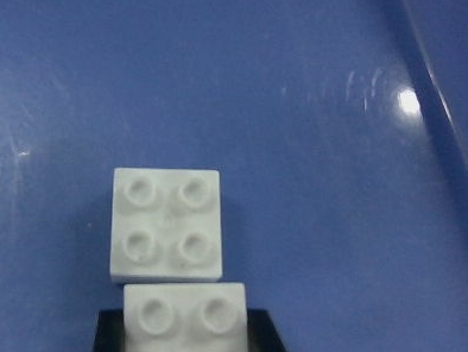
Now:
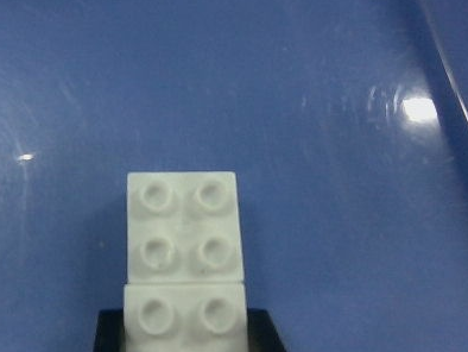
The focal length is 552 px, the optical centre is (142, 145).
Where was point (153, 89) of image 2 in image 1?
[139, 76]
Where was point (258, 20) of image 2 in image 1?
[240, 9]
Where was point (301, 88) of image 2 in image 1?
[282, 73]
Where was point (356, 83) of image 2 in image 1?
[336, 68]
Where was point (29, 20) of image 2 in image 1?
[18, 12]
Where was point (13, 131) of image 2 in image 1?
[4, 118]
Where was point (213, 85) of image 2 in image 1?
[197, 71]
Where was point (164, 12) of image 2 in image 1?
[149, 2]
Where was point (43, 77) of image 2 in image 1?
[32, 66]
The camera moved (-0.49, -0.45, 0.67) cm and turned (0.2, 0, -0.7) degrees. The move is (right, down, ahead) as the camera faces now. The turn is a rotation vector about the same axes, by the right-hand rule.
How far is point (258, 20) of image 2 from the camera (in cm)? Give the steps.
In image 1: (240, 9)
Lens distortion: small
Corrected for the turn = (240, 9) rotated by (-0.2, 0, 0.7) degrees = (242, 12)
Parallax in x = 242 - 258 = -16 px
Pixels from centre = 242 - 142 = 100 px
Depth = (focal length × move right - pixels from centre × move ahead) / parallax = (552 × (-0.49) - 100 × 0.67) / (-16) = (-270.48 - 67) / (-16) = -337.48 / (-16) = 21.1 cm
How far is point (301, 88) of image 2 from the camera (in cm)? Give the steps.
In image 1: (282, 73)
Lens distortion: small
Corrected for the turn = (282, 73) rotated by (-0.2, 0, 0.7) degrees = (283, 77)
Parallax in x = 283 - 301 = -18 px
Pixels from centre = 283 - 142 = 141 px
Depth = (focal length × move right - pixels from centre × move ahead) / parallax = (552 × (-0.49) - 141 × 0.67) / (-18) = (-270.48 - 94.47) / (-18) = -364.95 / (-18) = 20.3 cm
